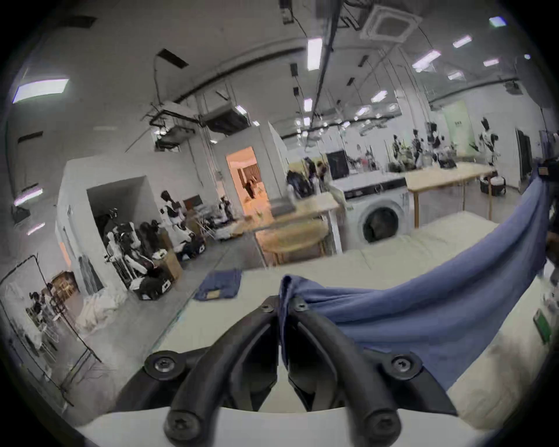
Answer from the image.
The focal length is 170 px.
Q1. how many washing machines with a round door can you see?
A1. there's one washing machine.

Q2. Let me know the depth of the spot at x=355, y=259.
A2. 0.81 m

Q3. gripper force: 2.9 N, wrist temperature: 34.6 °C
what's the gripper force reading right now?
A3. 2.9 N

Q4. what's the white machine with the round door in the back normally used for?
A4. it's normally used for washing clothes.

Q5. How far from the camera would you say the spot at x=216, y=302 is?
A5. 0.76 m

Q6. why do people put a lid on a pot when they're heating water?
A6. the lid keeps heat in, so the water boils faster.

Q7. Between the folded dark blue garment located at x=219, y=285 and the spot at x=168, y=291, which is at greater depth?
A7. the spot at x=168, y=291

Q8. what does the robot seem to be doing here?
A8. handling and folding laundry

